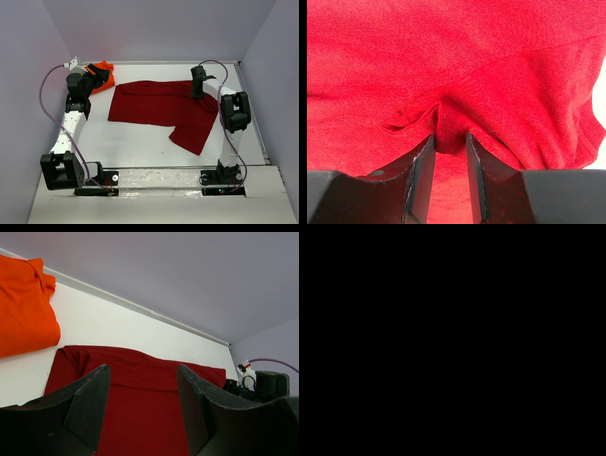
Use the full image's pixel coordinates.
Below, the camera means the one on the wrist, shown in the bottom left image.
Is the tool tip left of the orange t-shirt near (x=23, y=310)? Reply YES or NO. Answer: NO.
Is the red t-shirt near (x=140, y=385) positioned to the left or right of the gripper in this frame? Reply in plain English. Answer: To bring the tool in line with the red t-shirt near (x=140, y=385), nudge it left.
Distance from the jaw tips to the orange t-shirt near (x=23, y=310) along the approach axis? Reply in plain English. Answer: Looking down the gripper's axis, the fingertips are behind the orange t-shirt near (x=23, y=310) by 170 millimetres.
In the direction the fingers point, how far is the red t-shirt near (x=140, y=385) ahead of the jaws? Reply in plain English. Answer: The remaining forward travel before the fingers are even with the red t-shirt near (x=140, y=385) is 138 millimetres.
